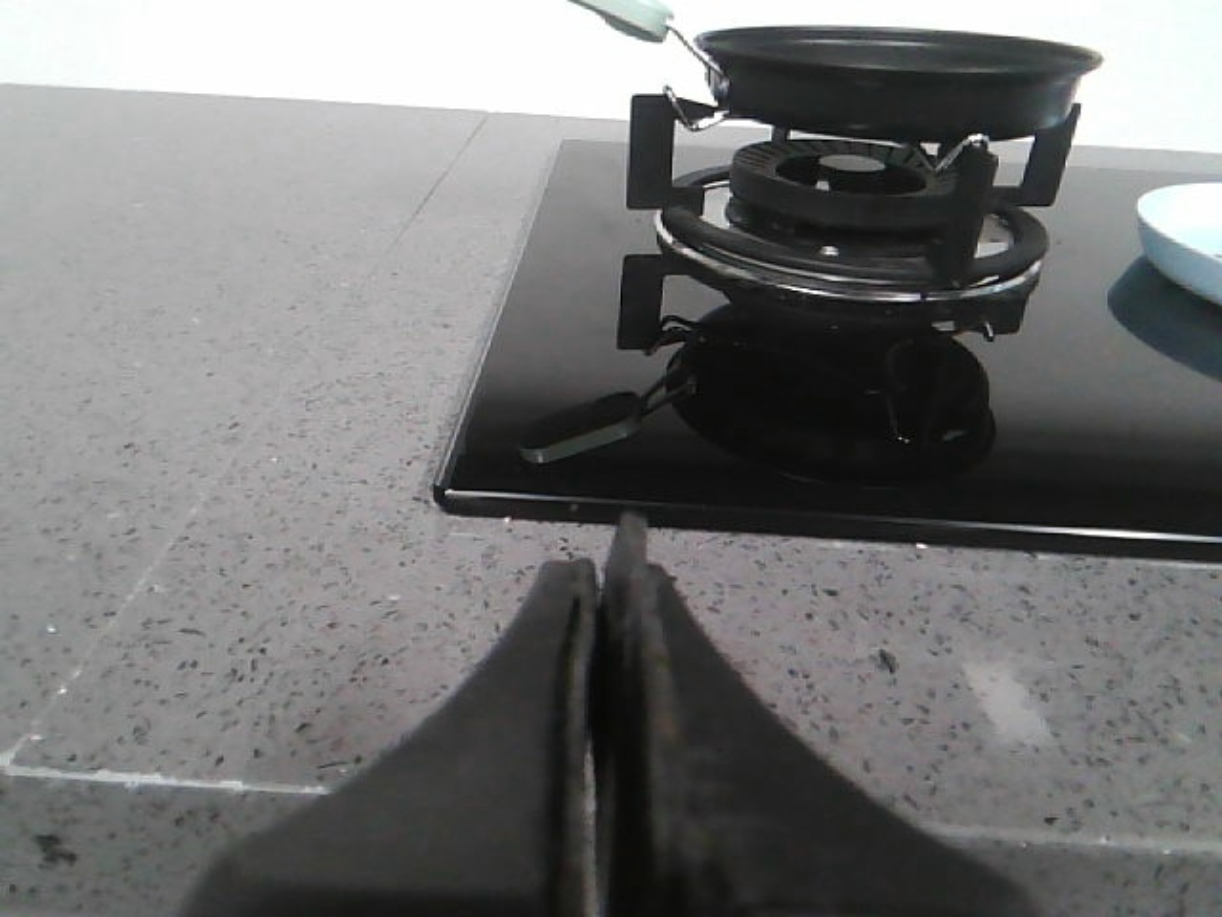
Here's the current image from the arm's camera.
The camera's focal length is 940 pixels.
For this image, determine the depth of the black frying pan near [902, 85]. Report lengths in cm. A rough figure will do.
33
